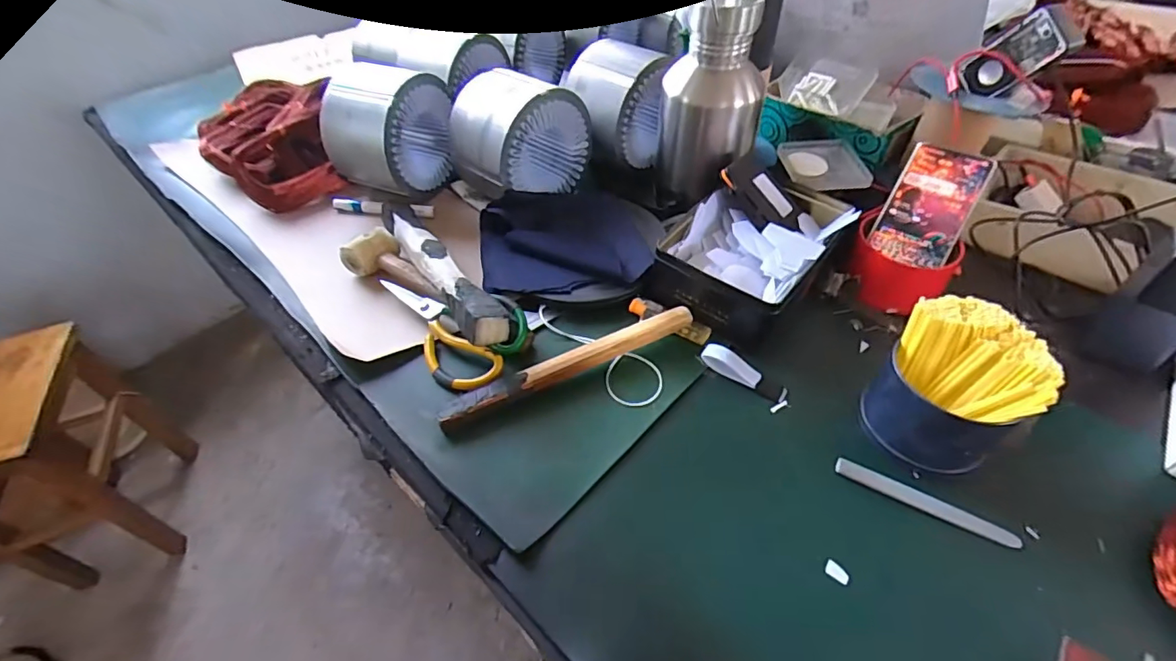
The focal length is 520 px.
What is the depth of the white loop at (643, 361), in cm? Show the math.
Endpoints: (604, 380), (664, 380)
Actual span ≈ 5.7 cm
Span in pixels = 664 − 604 = 60 px
Depth = focal length × actual span / span in pixels = 520 × 5.7 / 60 = 49.4 cm
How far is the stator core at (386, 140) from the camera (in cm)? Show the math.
Endpoints: (387, 65), (387, 193)
Actual span ≈ 17.2 cm
Span in pixels = 193 − 65 = 128 px
Depth = focal length × actual span / span in pixels = 520 × 17.2 / 128 = 69.9 cm
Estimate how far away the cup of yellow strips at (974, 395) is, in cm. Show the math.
Endpoints: (1009, 311), (917, 467)
Actual span ≈ 14.8 cm
Span in pixels = √((1009 − 917)² + (467 − 311)²) = 181 px
Depth = focal length × actual span / span in pixels = 520 × 14.8 / 181 = 42.5 cm
